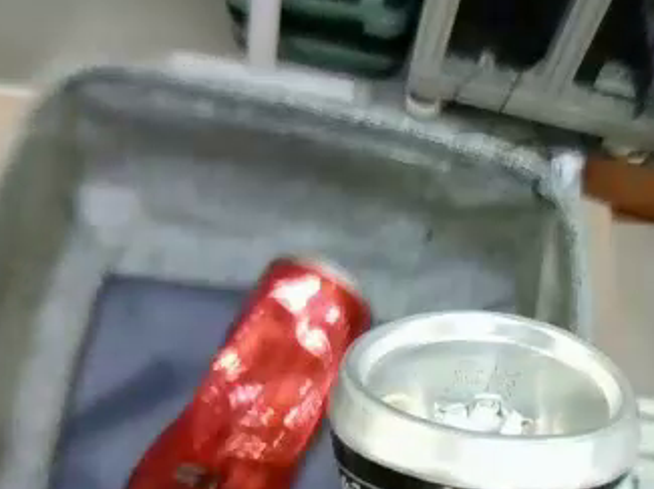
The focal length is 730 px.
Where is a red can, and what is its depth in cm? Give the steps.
Location: (240, 423)
Edges: (197, 391), (305, 457)
Apparent size = sqrt((305 - 197)^2 + (457 - 391)^2) = 127 px
True size: about 4.7 cm
Depth = focal length * true size / apparent size = 730 * 4.7 / 127 = 27.0 cm
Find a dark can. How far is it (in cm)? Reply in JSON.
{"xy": [479, 483], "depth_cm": 9.3}
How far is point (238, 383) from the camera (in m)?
0.263
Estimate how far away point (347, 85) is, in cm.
154.3
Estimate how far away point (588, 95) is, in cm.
151.0
